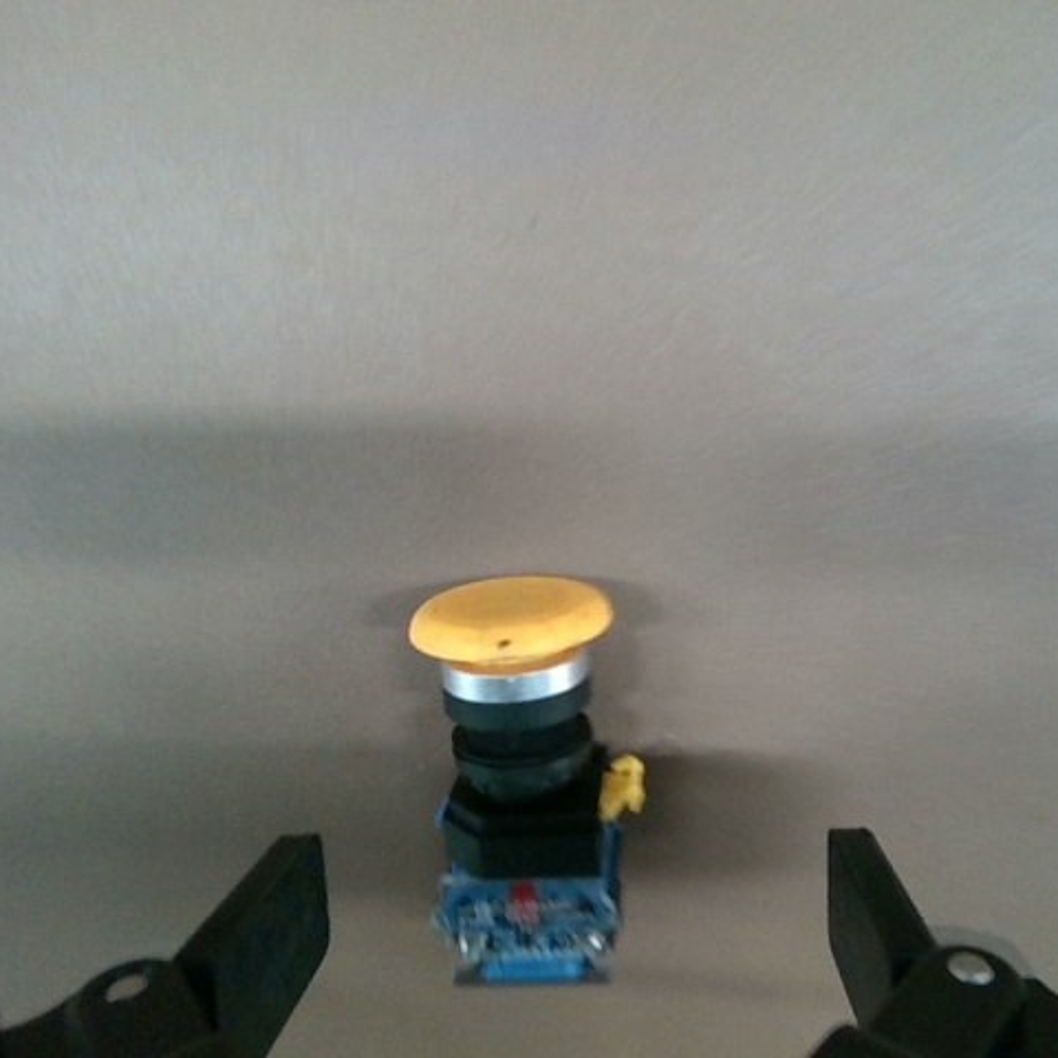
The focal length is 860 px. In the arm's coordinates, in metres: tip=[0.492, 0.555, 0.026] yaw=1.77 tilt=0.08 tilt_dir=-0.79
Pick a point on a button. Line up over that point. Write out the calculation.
Button: pixel (514, 772)
Spot straight below the gripper: (577, 841)
Gap right in the picture ~ -0.013 m
Gap up in the picture ~ 0.014 m
Picture right, in the arm's axes = (cos(yaw), sin(yaw)) = (cos(1.77), sin(1.77)) = (-0.198, 0.980)
Picture up, in the arm's axes = (-sin(yaw), cos(yaw)) = (-0.980, -0.198)
Move = gap right * picture right + gap up * picture up = -0.013 * (-0.198, 0.980) + 0.014 * (-0.980, -0.198) = (-0.011, -0.016) m
New position = tip + move = (0.492, 0.555) + (-0.011, -0.016) = (0.481, 0.539) m
Distance to move = sqrt((-0.011)**2 + (-0.016)**2) = 0.019 m
Already lined up (within 0.02 m)? 0.019 < 0.02, so yes
